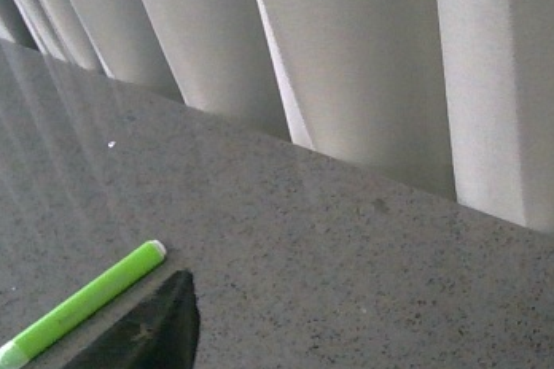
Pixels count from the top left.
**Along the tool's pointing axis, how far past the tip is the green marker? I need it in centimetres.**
Along where the gripper points, the separation between its tips and the green marker is 23.0 cm.

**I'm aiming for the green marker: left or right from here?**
Aligning the TCP with the green marker requires a shift to the left.

